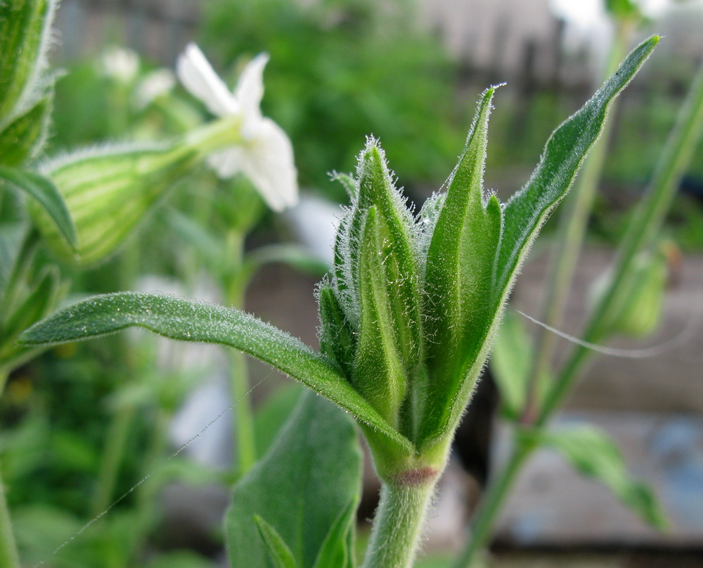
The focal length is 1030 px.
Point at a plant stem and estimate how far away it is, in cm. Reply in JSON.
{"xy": [570, 238], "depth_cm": 19.6}
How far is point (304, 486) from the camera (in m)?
0.10
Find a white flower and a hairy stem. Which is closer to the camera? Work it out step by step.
White flower: pixel (254, 132), depth ≈ 15.5 cm
Hairy stem: pixel (240, 361), depth ≈ 19.5 cm
Depths: 15.5 < 19.5
Answer: white flower
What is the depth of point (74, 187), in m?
0.13
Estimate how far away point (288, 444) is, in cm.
10.5
